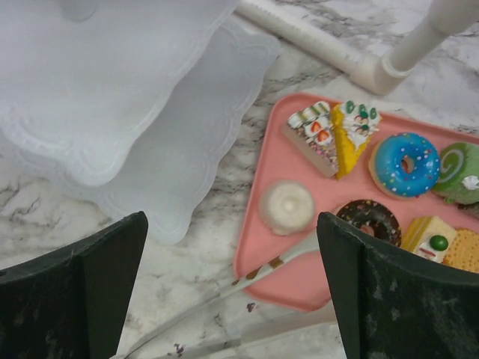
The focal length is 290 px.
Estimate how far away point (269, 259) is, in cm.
29.5
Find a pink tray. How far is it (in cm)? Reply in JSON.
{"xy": [296, 286], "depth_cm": 29.1}
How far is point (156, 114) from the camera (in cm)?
16.7
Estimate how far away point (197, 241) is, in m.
0.300
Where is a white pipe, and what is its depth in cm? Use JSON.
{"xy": [450, 16], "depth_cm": 20.9}
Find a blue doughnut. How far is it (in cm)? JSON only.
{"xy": [408, 146], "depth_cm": 28.7}
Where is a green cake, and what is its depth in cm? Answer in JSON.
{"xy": [458, 182], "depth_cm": 27.6}
